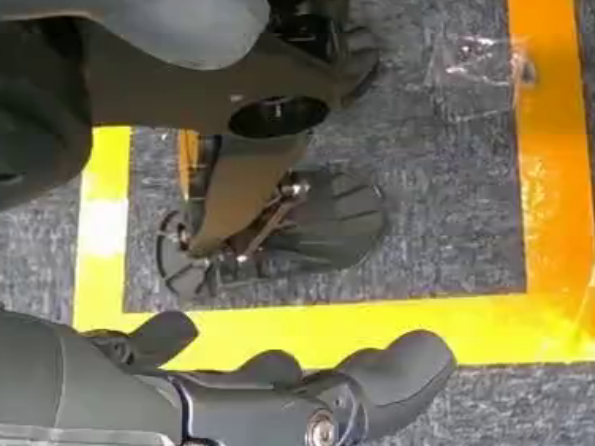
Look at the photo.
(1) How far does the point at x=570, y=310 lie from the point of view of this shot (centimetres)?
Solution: 61.0
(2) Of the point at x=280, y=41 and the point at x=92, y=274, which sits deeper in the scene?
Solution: point at x=92, y=274
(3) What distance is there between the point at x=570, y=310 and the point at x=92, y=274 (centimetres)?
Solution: 49.1
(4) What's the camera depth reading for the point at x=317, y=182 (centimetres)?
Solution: 68.9
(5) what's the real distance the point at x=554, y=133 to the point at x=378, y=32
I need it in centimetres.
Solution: 20.5
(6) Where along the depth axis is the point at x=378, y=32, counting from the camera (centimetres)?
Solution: 71.1
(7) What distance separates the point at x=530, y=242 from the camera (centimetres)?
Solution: 63.0
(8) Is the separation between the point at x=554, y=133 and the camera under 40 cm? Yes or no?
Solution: No.
